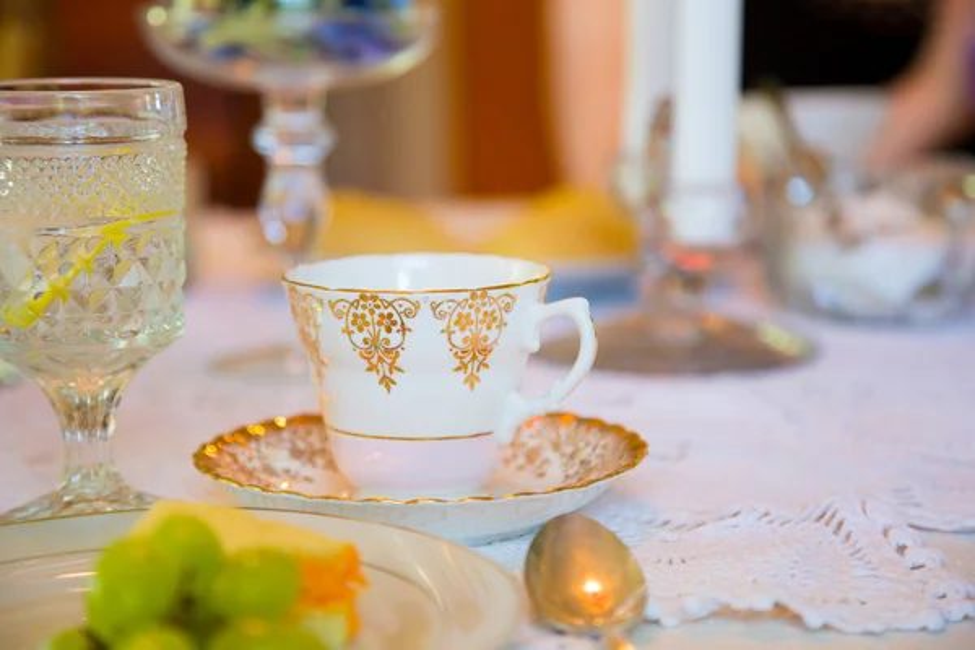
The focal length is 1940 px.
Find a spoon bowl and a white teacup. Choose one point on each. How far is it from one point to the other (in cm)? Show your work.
Spoon bowl: pixel (584, 579), depth ≈ 52.4 cm
White teacup: pixel (428, 361), depth ≈ 59.7 cm
Difference in the image plane ≈ 7.3 cm
Depth difference = 59.7 − 52.4 = 7.3 cm
Distance = √(difference in the image plane² + depth difference²) = √(7.3² + 7.3²) = 10.3 cm
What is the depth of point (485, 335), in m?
0.597
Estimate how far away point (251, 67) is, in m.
0.846
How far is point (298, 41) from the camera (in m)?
0.826
